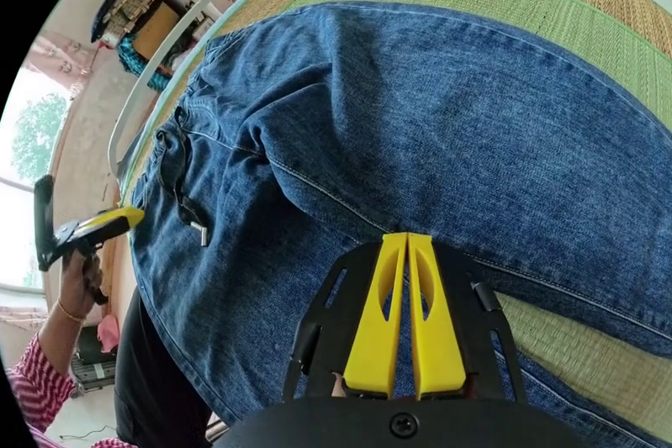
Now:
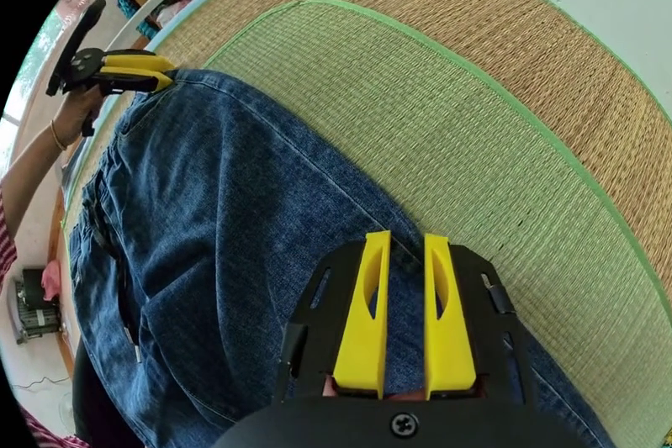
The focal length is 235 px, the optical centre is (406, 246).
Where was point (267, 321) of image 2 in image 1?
[382, 93]
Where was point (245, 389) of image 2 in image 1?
[357, 168]
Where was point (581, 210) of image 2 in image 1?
[581, 12]
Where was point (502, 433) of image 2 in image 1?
on the gripper
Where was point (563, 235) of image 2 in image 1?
[578, 21]
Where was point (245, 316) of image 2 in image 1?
[359, 95]
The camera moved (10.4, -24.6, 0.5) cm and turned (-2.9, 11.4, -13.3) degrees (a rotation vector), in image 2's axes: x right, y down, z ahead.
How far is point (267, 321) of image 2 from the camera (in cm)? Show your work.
Match in image 1: (382, 93)
Lens distortion: too large to triangulate
Estimated depth ≈ 19.4 cm
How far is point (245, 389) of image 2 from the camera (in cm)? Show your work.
Match in image 1: (357, 168)
Lens distortion: too large to triangulate
Estimated depth ≈ 18.7 cm
